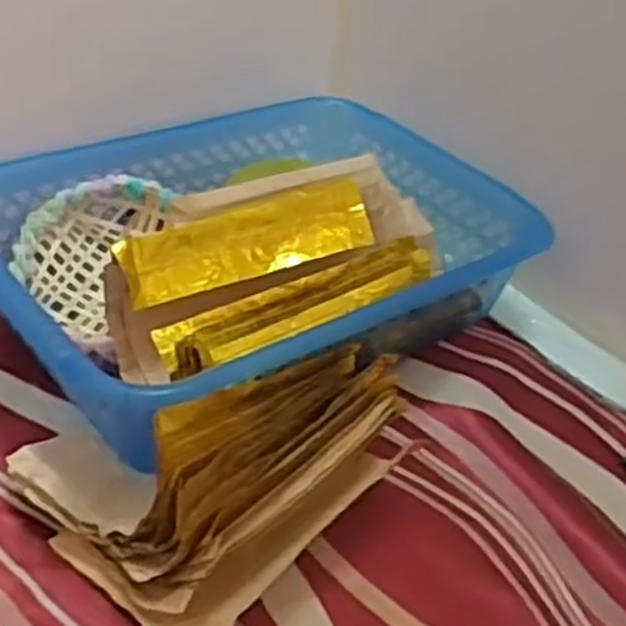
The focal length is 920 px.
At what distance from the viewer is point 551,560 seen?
1.529ft

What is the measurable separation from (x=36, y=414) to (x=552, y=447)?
0.294 metres

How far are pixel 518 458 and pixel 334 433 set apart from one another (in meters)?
0.119

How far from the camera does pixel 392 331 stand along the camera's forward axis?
54.4 cm

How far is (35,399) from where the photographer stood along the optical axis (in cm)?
52.6

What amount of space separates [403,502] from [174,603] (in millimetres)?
143

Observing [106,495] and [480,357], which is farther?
[480,357]

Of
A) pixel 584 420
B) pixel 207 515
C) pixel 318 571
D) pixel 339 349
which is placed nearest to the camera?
pixel 207 515

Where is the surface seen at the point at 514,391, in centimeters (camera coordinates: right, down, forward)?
(12.6, 4.9, 56.9)

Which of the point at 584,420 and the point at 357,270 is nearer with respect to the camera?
the point at 357,270

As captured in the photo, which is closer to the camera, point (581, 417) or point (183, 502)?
point (183, 502)

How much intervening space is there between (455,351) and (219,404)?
20.7 cm

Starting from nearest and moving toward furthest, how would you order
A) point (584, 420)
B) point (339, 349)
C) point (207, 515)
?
point (207, 515) < point (339, 349) < point (584, 420)

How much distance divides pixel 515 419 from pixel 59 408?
26.4 centimetres

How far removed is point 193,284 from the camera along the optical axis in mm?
499

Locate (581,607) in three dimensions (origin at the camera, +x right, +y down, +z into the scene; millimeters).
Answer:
(132, 144, 449)

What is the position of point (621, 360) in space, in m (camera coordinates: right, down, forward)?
(0.210, 0.033, 0.616)

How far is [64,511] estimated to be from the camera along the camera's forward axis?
1.465ft

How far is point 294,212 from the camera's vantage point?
531 mm

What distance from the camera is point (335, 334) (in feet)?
1.644

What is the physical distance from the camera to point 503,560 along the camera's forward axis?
18.56 inches

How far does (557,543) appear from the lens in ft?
1.544

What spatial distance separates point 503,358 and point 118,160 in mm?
284
